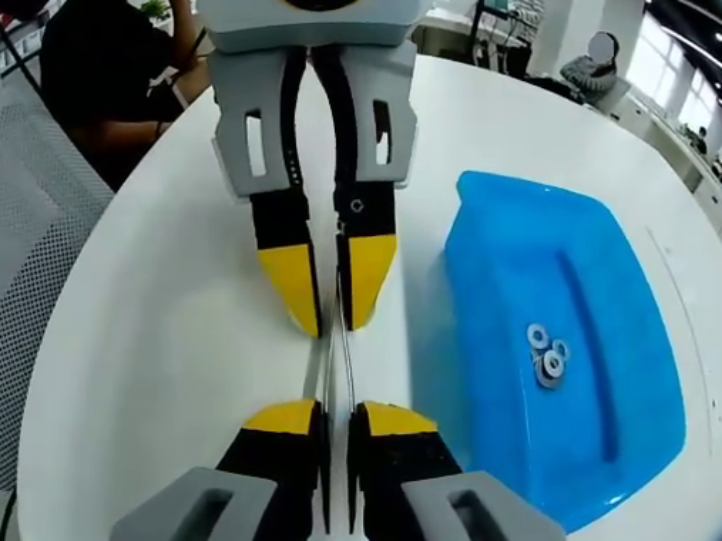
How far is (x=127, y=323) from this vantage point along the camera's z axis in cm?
12.8

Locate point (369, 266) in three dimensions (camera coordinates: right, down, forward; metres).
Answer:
(0.004, -0.001, 0.125)

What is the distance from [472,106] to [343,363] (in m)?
0.36

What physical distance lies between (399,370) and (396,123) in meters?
0.11

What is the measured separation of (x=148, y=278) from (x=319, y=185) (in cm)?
13.0

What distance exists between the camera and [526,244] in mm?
178

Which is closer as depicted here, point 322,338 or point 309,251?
point 309,251

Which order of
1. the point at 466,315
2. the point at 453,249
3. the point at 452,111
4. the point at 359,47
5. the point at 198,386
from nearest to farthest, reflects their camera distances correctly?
the point at 359,47 → the point at 198,386 → the point at 466,315 → the point at 453,249 → the point at 452,111

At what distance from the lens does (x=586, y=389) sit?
0.13 m

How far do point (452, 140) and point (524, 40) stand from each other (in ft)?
7.19

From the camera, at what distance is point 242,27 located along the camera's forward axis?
6.6cm

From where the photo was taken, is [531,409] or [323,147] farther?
[323,147]

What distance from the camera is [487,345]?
11.7 centimetres

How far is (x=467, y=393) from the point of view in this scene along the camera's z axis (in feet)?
0.42

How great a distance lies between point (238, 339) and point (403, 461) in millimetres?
99

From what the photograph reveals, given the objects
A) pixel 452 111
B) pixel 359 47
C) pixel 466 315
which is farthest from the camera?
pixel 452 111

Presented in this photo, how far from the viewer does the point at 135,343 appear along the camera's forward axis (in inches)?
4.85

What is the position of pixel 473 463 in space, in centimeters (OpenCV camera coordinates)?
(5.2, 8.6, 10.8)

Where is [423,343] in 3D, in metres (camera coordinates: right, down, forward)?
(0.031, 0.036, 0.144)

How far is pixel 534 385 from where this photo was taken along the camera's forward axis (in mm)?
130

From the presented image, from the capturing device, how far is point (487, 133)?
0.958ft

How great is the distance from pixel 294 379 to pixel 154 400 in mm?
72

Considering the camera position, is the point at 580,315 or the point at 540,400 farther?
the point at 580,315
